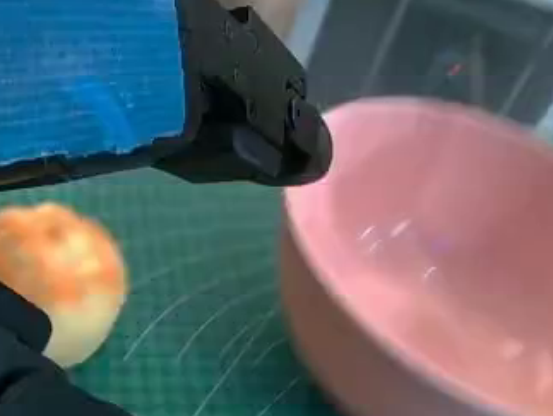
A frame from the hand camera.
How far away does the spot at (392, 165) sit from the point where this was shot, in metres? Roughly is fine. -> About 0.38 metres.
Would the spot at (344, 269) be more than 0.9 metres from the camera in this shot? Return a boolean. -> False
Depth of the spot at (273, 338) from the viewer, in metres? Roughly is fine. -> About 0.34 metres.
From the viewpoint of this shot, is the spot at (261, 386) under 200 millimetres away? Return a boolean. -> False
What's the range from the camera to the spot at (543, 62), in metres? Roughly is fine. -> About 1.39 metres.
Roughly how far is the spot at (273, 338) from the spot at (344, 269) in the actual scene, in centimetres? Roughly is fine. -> About 5 centimetres.
